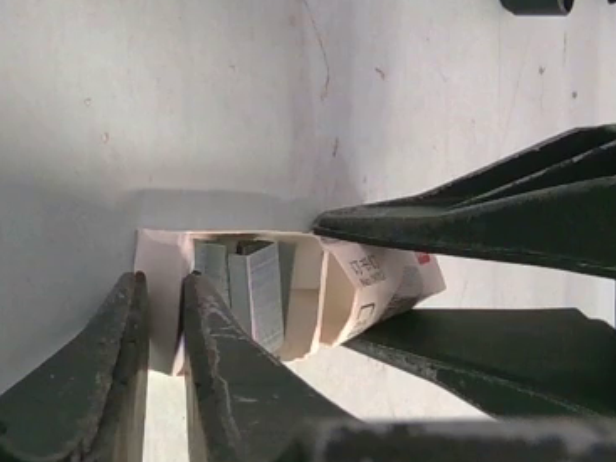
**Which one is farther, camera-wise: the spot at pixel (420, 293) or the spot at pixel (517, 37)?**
The spot at pixel (517, 37).

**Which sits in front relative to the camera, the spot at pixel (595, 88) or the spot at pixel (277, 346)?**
The spot at pixel (277, 346).

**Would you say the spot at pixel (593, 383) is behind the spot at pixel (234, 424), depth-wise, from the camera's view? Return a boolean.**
True

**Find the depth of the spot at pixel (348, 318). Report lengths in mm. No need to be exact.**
190 millimetres.

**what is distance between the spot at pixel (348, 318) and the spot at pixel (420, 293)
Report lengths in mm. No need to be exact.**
34 millimetres.

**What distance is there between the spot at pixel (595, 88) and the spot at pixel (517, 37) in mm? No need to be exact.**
162 millimetres.

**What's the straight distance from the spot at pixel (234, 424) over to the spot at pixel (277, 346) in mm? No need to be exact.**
111 millimetres.

